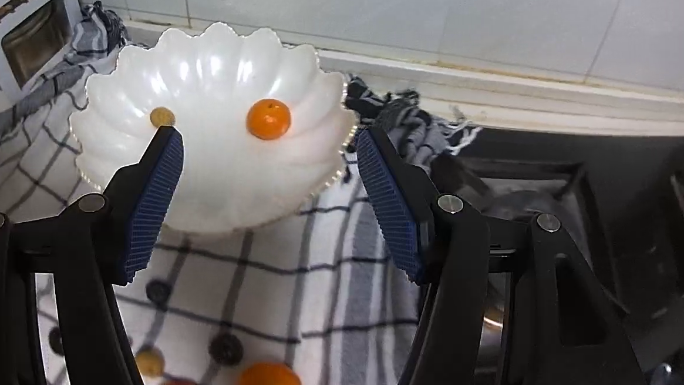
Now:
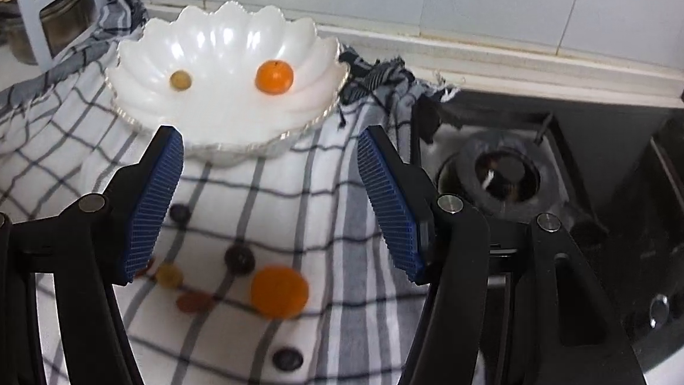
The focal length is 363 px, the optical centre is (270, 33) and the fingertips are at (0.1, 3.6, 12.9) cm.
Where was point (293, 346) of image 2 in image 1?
out of view
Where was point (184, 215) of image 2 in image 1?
[162, 294]
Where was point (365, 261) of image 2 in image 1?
[366, 352]
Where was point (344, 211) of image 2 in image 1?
[346, 294]
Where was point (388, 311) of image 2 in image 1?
out of view
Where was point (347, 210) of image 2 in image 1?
[350, 293]
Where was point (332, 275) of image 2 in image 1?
[329, 368]
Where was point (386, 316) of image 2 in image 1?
out of view
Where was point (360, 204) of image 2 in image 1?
[364, 285]
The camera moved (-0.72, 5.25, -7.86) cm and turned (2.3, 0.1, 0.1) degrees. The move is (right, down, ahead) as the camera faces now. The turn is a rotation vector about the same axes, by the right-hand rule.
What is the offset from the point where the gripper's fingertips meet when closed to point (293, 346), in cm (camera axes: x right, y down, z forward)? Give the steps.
Match in image 1: out of view, so can't triangulate
Depth by eye ~ 19.6 cm
Right of the camera ~ 1.7 cm
Down from the camera ~ 23.3 cm
Offset = (right, down, depth) - fingertips = (1.7, 23.3, 19.6) - (0.1, 3.6, 12.9) = (1.6, 19.7, 6.7) cm
Would the fingertips close on that exact spot? no
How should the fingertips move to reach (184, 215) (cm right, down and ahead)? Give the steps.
Match in image 1: (162, 294)
Lens distortion: too large to triangulate
Depth by eye ~ 29.9 cm
Right of the camera ~ -8.0 cm
Down from the camera ~ 16.8 cm
Offset = (right, down, depth) - fingertips = (-8.0, 16.8, 29.9) - (0.1, 3.6, 12.9) = (-8.1, 13.2, 17.0) cm
Would the fingertips close on that exact spot? no
